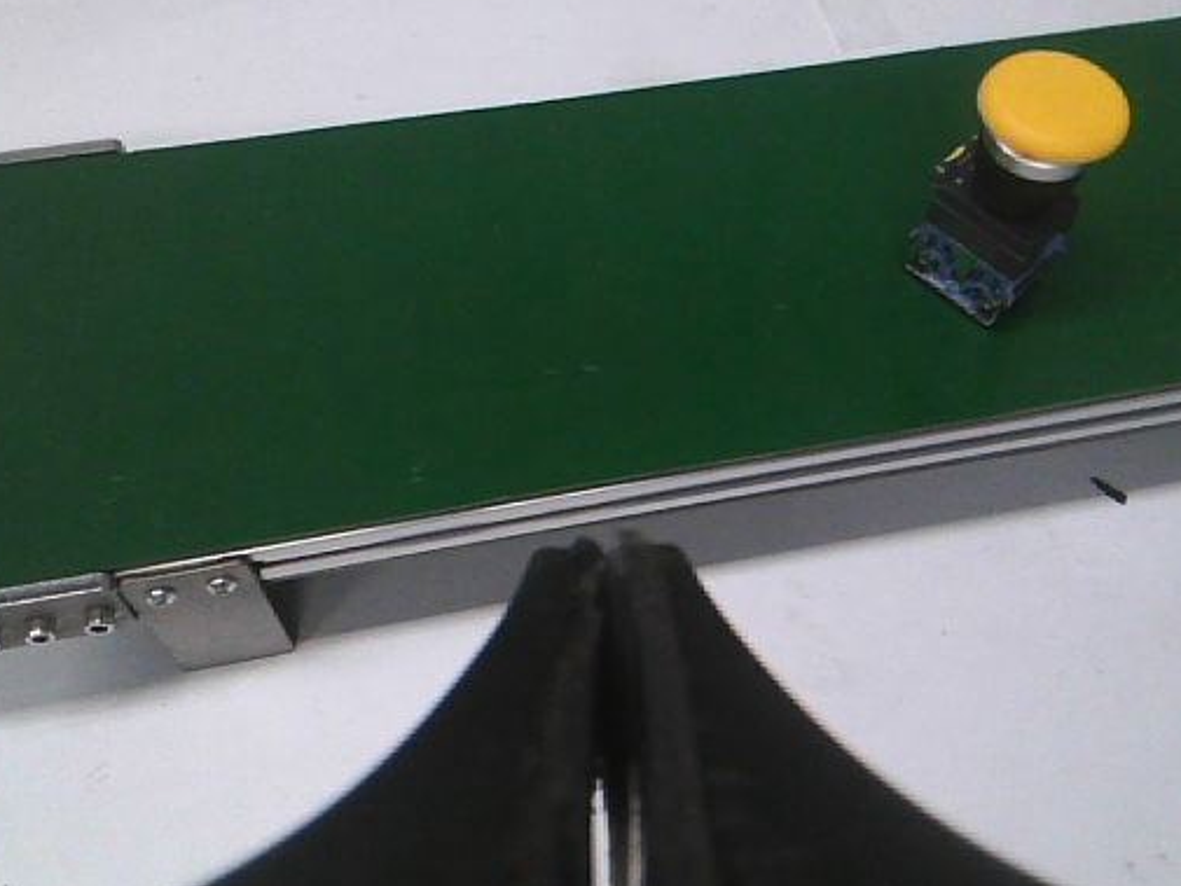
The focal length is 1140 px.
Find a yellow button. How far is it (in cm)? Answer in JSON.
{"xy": [1048, 106], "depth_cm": 29.5}
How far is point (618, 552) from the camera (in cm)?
11.7
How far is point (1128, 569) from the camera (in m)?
0.384
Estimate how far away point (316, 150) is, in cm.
38.1
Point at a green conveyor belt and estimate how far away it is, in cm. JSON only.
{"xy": [160, 354], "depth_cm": 33.6}
